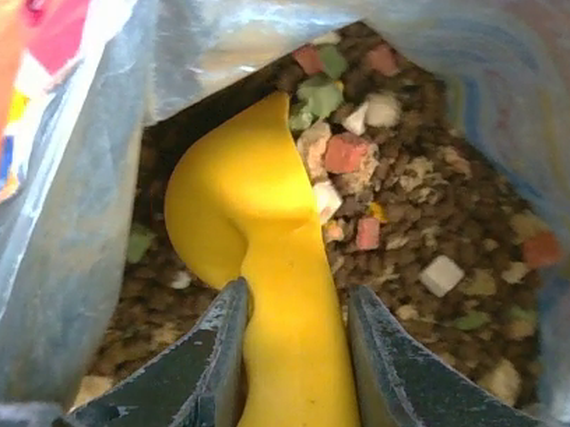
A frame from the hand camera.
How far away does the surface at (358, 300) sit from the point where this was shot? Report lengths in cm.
Approximately 13.0 centimetres.
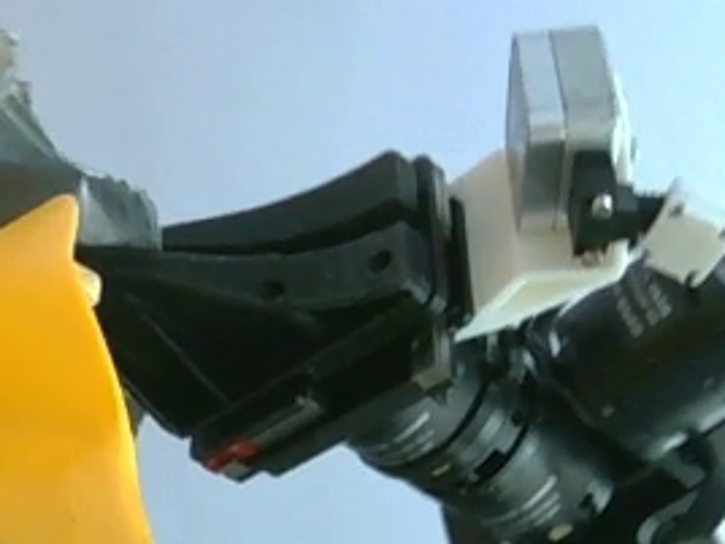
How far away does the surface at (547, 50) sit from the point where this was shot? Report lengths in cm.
Approximately 33.6 centimetres.
